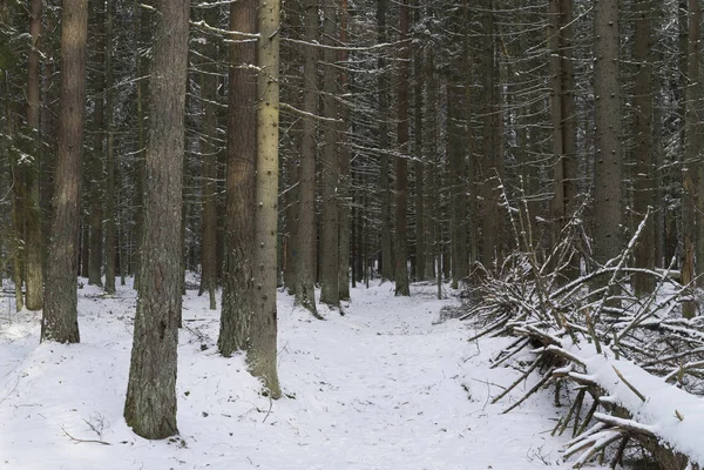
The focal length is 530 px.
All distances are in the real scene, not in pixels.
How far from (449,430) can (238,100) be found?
20.6 feet

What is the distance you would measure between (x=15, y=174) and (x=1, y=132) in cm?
110

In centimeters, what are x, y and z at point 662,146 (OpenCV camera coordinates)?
(1370, -391, 2356)

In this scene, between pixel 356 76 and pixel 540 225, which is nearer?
pixel 540 225

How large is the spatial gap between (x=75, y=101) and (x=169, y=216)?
226 inches

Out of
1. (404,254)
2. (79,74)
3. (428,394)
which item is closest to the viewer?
(428,394)

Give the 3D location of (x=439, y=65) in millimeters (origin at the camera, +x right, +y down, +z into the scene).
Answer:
(4100, -7951, 25031)

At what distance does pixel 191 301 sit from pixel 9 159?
8268mm

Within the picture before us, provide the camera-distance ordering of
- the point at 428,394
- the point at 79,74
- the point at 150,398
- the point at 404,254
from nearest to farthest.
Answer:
1. the point at 150,398
2. the point at 428,394
3. the point at 79,74
4. the point at 404,254

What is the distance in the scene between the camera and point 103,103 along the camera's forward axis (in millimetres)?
22891

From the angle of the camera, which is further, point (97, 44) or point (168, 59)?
point (97, 44)

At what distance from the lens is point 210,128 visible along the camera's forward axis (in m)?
16.5

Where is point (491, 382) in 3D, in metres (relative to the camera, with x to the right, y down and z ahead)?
(2.05, 2.17, 7.87)

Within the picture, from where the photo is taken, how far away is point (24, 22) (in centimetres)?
1850

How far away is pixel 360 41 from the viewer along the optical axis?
69.3ft

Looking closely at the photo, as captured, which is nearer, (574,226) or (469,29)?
(574,226)

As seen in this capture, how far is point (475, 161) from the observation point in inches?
1038

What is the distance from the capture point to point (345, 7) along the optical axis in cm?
2000

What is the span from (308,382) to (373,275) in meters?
41.4

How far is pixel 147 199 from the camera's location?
5910mm

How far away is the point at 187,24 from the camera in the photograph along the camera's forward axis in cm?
613

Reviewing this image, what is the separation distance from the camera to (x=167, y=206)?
5.93 m

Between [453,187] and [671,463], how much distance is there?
67.2ft
